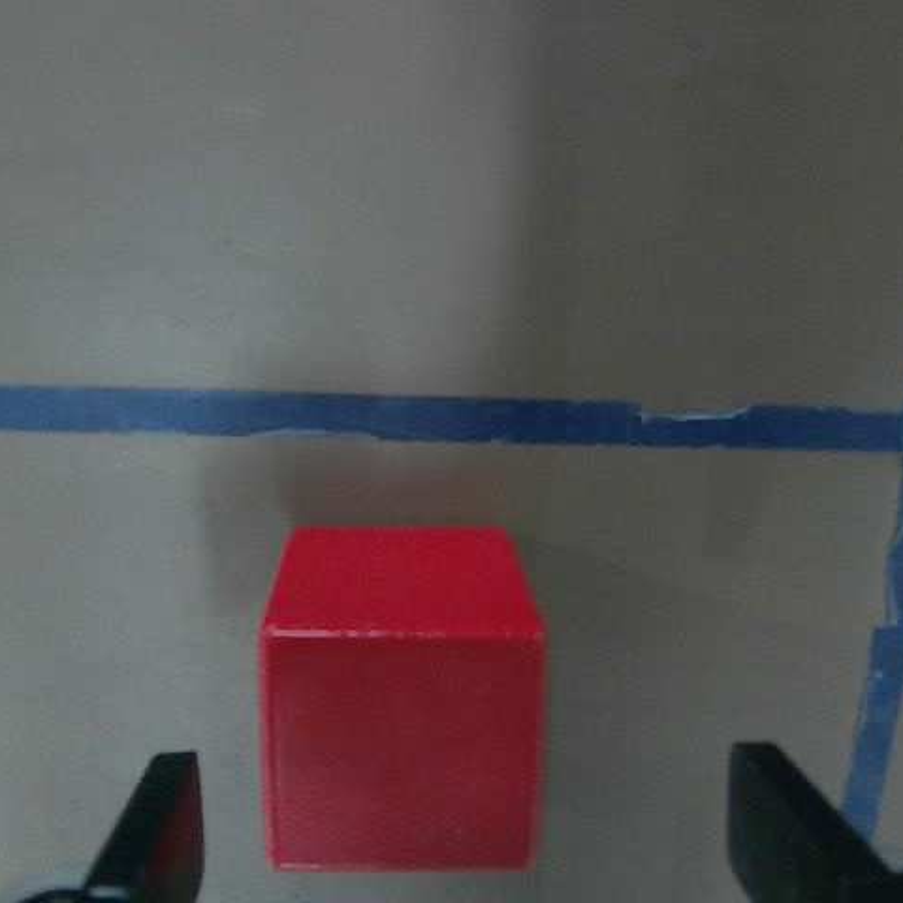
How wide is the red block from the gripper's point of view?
4.9 cm
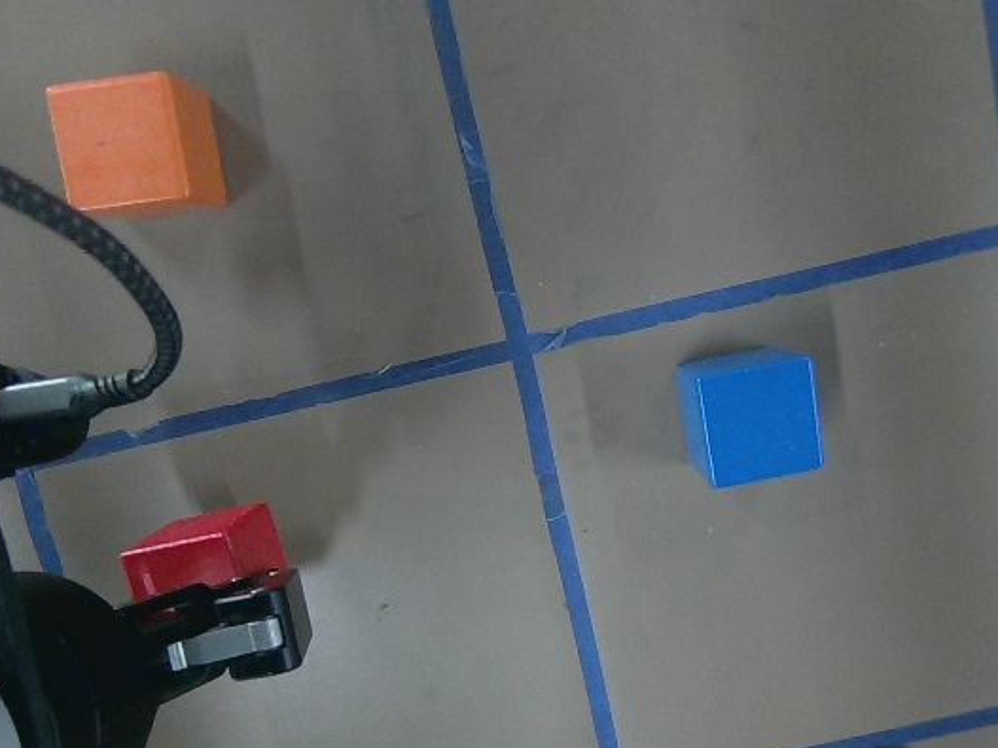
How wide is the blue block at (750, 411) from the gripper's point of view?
5.9 cm
